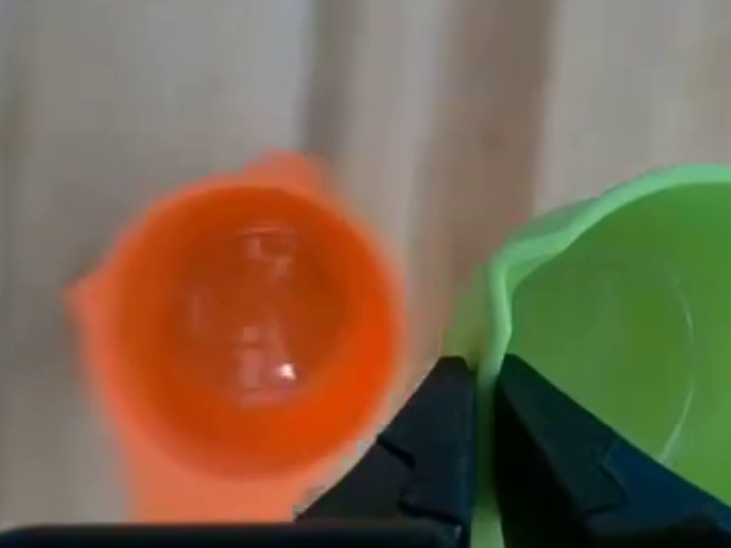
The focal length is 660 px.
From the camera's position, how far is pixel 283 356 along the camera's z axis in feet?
0.74

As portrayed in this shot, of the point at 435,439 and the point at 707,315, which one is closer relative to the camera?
the point at 435,439

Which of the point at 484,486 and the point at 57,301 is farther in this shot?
the point at 57,301

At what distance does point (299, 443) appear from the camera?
21.1cm

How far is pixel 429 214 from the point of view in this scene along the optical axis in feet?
0.78

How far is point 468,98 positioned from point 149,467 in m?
0.17

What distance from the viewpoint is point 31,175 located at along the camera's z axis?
229 millimetres

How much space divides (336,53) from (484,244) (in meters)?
0.09

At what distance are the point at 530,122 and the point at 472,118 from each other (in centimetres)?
2.2

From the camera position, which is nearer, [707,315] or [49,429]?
[707,315]

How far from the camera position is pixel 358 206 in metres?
0.23

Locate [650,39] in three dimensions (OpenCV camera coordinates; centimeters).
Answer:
(10.7, -8.8, 23.7)

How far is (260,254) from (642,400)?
13.2 centimetres

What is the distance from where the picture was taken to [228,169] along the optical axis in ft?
0.76

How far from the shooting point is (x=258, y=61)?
230mm

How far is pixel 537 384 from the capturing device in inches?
3.59

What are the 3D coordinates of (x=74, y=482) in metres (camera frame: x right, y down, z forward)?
(-0.100, 0.072, 0.236)

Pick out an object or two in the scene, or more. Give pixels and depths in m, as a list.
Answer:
- green cup (711, 344): 0.139 m
